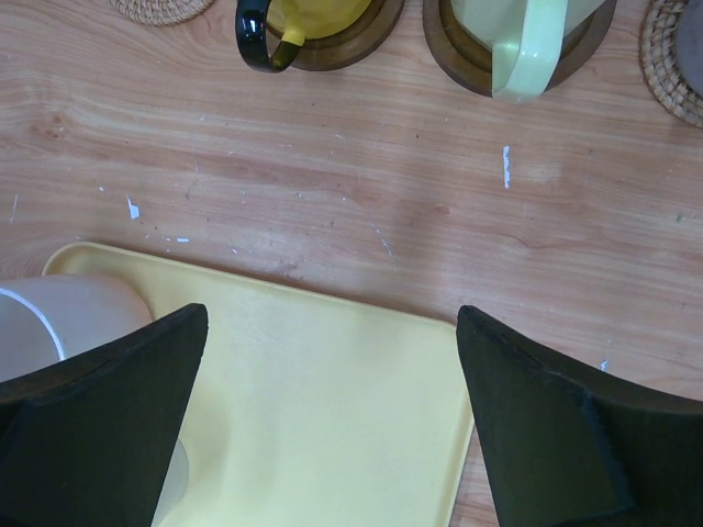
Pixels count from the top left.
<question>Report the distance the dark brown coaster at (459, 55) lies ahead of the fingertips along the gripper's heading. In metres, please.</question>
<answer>0.178 metres</answer>
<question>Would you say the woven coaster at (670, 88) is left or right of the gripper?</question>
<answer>Right</answer>
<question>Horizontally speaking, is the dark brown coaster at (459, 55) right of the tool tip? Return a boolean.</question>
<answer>True</answer>
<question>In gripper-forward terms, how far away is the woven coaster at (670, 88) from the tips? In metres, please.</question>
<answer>0.156 metres</answer>
